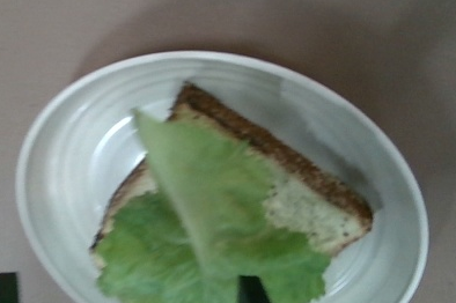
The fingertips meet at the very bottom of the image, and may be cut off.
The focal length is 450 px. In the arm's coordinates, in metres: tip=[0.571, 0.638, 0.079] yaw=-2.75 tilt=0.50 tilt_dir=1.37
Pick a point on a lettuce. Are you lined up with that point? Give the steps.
Lettuce: pixel (177, 249)
Where the gripper would land: (169, 204)
Error right in the picture ≈ 0.006 m
Error up in the picture ≈ -0.021 m
Picture right, in the arm's axes = (cos(yaw), sin(yaw)) = (cos(-2.75), sin(-2.75)) = (-0.924, -0.382)
Picture up, in the arm's axes = (-sin(yaw), cos(yaw)) = (0.382, -0.924)
Move = error right × picture right + error up × picture up = 0.006 × (-0.924, -0.382) + (-0.021) × (0.382, -0.924) = (-0.014, 0.017) m
New position = tip + move = (0.571, 0.638) + (-0.014, 0.017) = (0.557, 0.655) m
Distance to move = √((-0.014)² + 0.017²) = 0.022 m
Lined up (within 0.02 m)? 0.022 ≥ 0.02, so no
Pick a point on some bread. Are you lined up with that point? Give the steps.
Bread: pixel (309, 201)
Where the gripper would land: (169, 204)
Error right in the picture ≈ 0.062 m
Error up in the picture ≈ 0.003 m
Picture right, in the arm's axes = (cos(yaw), sin(yaw)) = (cos(-2.75), sin(-2.75)) = (-0.924, -0.382)
Picture up, in the arm's axes = (-sin(yaw), cos(yaw)) = (0.382, -0.924)
Move = error right × picture right + error up × picture up = 0.062 × (-0.924, -0.382) + 0.003 × (0.382, -0.924) = (-0.056, -0.026) m
New position = tip + move = (0.571, 0.638) + (-0.056, -0.026) = (0.515, 0.612) m
Distance to move = √((-0.056)² + (-0.026)²) = 0.062 m
Lined up (within 0.02 m)? 0.062 ≥ 0.02, so no
